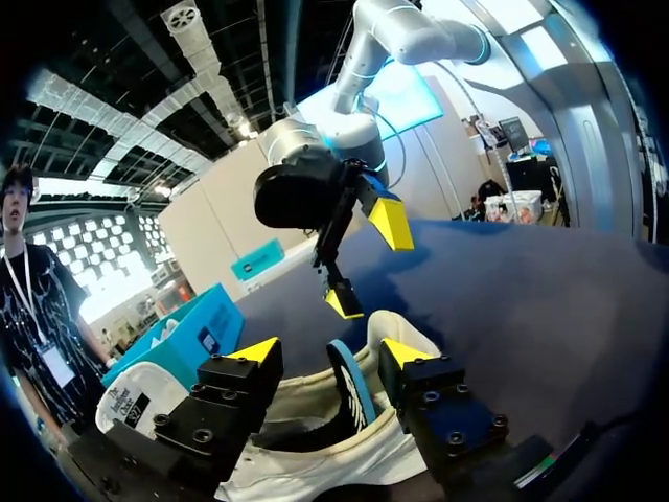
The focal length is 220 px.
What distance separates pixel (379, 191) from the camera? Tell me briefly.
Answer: Close to 16.7 centimetres.
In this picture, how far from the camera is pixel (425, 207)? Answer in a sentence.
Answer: It's roughly 232.2 centimetres from the lens.
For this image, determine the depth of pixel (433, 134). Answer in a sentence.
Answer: It's roughly 211.8 centimetres from the lens.
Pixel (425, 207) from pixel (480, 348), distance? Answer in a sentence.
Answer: I'd say 242.0 centimetres.
